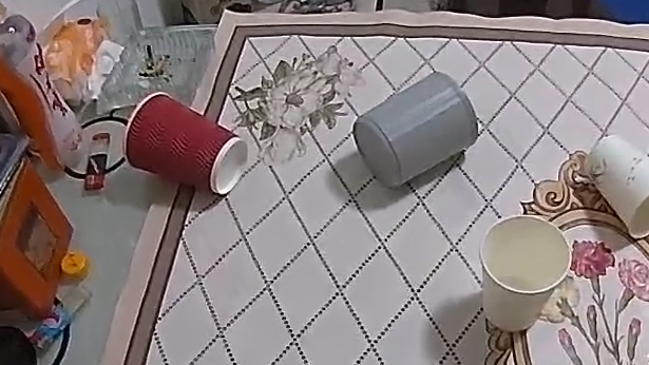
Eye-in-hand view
Which side, left or right, should the arm veer to avoid clipping the red cup at (175, 143)?
[1] right [2] left
=> [1] right
Working rightmost-first in the camera view, which should be grasped before the other, the grey cup at (427, 120) or the red cup at (175, 143)?
[1] the red cup [2] the grey cup
=> [2] the grey cup
Suppose someone mistakenly exchanged the positions of the white cup at (528, 253) and the grey cup at (427, 120). Would the white cup at (528, 253) end up on the right or left of the grey cup at (427, 120) from this camera's view?
[1] left [2] right
=> [1] left
